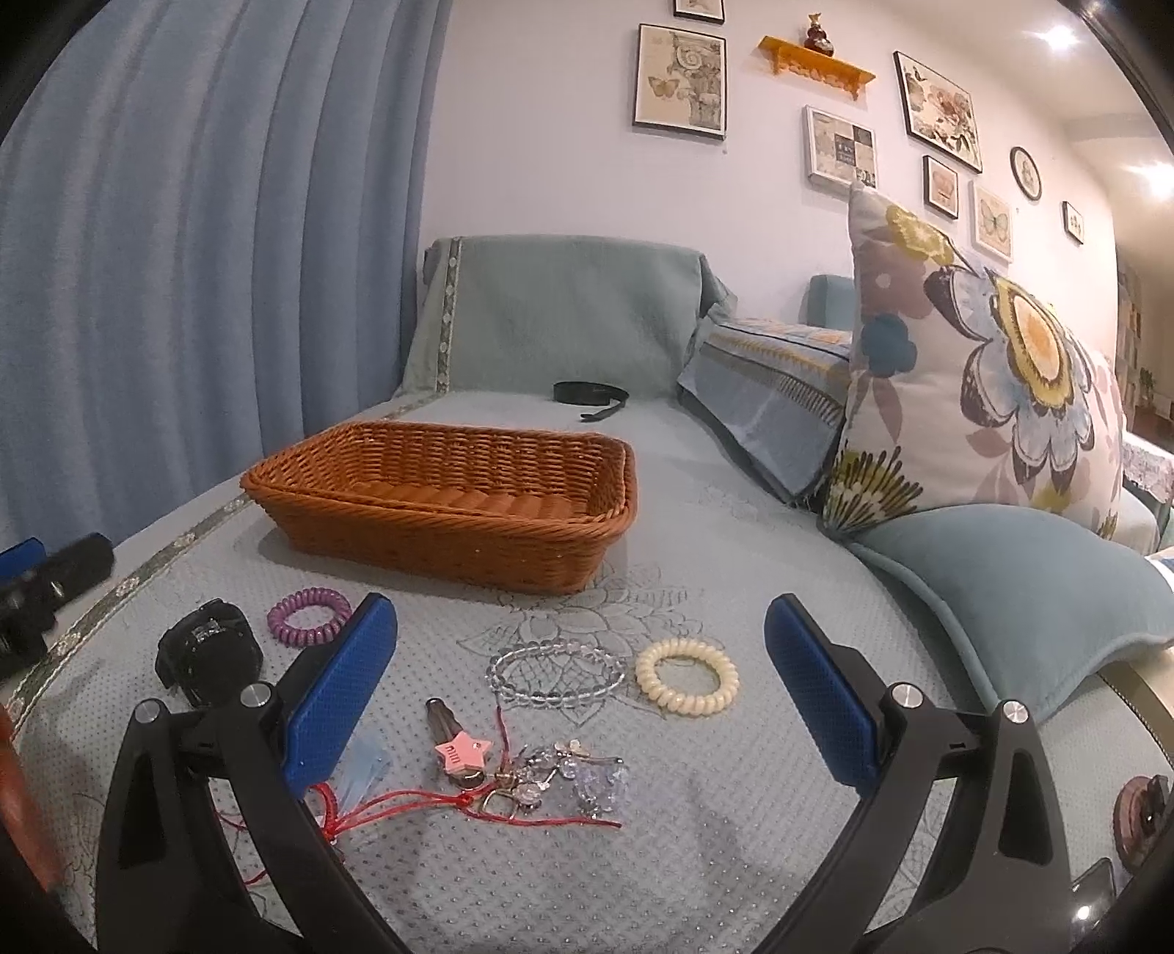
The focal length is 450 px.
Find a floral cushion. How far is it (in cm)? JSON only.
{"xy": [939, 392], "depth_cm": 32.5}
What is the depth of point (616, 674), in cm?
22.1
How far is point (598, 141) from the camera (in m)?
1.128
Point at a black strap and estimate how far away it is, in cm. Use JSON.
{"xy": [569, 392], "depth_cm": 106.5}
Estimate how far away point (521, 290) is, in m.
1.137
